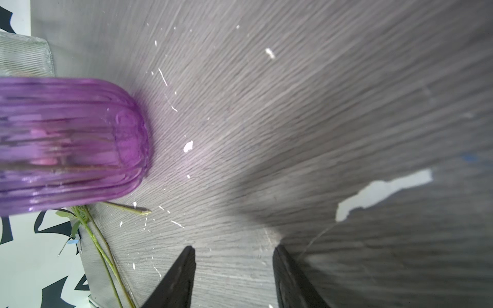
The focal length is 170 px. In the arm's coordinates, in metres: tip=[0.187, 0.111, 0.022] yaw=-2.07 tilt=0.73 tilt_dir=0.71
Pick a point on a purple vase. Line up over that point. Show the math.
Purple vase: at (74, 142)
Where the gripper would land: (251, 237)
Error right in the picture ≈ -0.119 m
Error up in the picture ≈ 0.049 m
Picture right, in the arm's axes = (cos(yaw), sin(yaw)) = (cos(-2.07), sin(-2.07)) = (-0.479, -0.878)
Picture up, in the arm's axes = (-sin(yaw), cos(yaw)) = (0.878, -0.479)
Move = error right · picture right + error up · picture up = -0.119 · (-0.479, -0.878) + 0.049 · (0.878, -0.479) = (0.100, 0.081) m
New position = tip + move = (0.187, 0.111) + (0.100, 0.081) = (0.287, 0.192) m
Length of the move = √(0.100² + 0.081²) = 0.129 m
Already lined up (within 0.02 m)? 0.129 ≥ 0.02, so no
